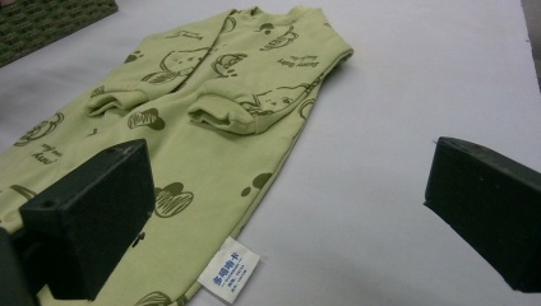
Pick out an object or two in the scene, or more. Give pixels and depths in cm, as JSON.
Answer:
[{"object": "care label", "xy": [227, 268], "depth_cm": 13.5}]

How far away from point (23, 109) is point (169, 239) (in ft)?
0.886

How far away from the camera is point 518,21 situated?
265 mm

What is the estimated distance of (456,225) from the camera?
0.261 feet

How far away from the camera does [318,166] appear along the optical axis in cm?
17.5

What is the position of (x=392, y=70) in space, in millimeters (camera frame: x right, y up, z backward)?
(105, 71, -238)

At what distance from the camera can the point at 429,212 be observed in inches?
5.52

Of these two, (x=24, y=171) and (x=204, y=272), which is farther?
(x=24, y=171)

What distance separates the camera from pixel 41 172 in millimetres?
195

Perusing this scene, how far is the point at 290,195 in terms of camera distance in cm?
16.2

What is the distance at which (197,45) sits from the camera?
321mm

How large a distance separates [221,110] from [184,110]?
4.5 centimetres

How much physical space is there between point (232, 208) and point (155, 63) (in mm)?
215

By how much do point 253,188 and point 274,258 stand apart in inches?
1.74

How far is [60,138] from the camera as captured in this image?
9.01 inches

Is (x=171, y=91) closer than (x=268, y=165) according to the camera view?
No

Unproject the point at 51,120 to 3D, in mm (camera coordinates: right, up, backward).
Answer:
(-201, 30, -253)

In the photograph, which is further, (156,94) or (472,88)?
(156,94)
